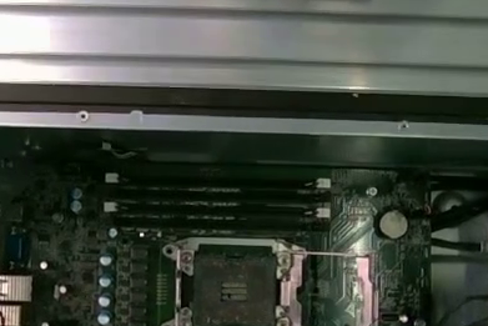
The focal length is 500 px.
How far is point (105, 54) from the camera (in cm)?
38.7
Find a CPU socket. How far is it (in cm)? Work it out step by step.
Pixel: (237, 285)
Edge pixels: (175, 287), (298, 287)
Apparent size = 298 - 175 = 123 px
Real size ~ 8.7 cm
Depth = focal length * real size / apparent size = 500 * 8.7 / 123 = 35.4 cm
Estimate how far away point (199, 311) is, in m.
0.35
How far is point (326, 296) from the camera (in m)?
0.35
